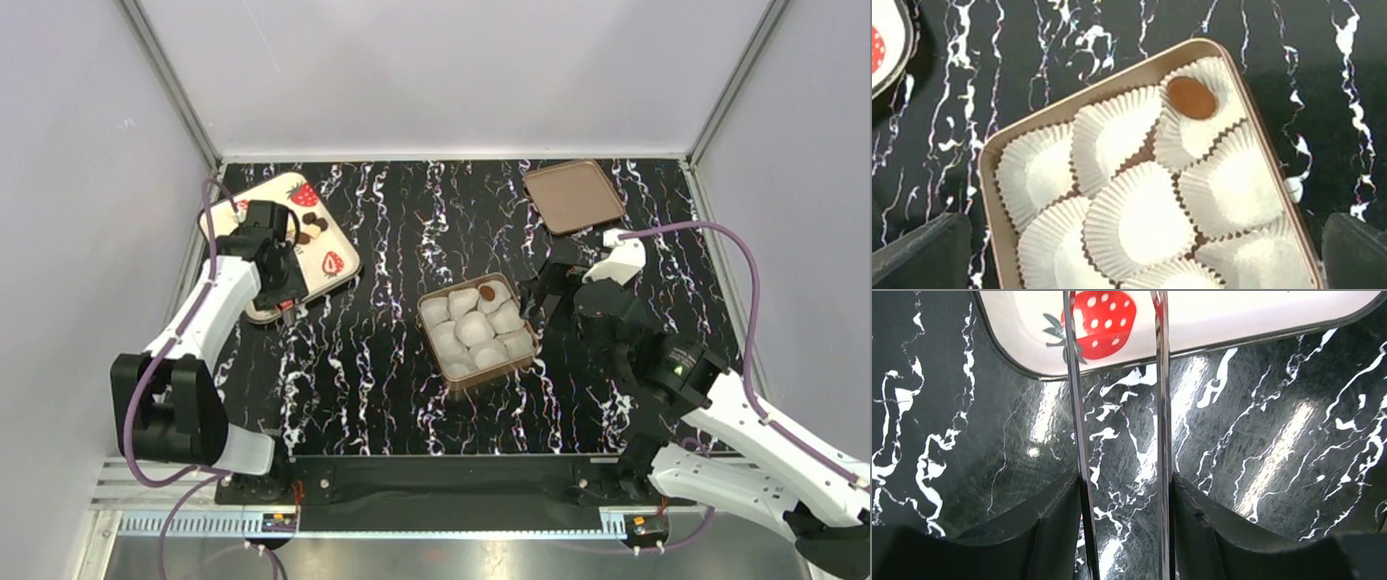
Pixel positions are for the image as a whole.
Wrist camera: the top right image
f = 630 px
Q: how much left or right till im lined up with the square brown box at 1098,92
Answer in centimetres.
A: 3.3 centimetres left
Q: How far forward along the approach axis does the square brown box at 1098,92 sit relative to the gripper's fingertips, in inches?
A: About 8.5 inches
